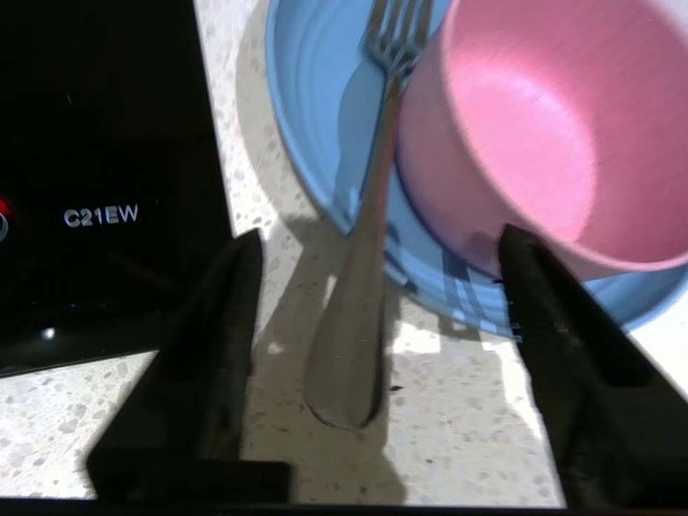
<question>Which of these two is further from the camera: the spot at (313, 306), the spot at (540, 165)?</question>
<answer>the spot at (540, 165)</answer>
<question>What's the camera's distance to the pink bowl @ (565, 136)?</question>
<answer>about 20.9 cm</answer>
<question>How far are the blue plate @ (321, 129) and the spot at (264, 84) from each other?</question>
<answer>about 3.4 cm</answer>
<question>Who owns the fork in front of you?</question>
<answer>I can't tell from the photo who owns the fork.</answer>
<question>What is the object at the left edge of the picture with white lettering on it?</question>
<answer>a glossy black panel, possibly a cooktop</answer>
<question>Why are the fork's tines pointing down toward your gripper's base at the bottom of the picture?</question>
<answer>They aren't; the tines point toward the top of the picture, and the handle end is toward the bottom.</answer>
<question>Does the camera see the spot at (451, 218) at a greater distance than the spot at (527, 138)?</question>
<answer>no</answer>
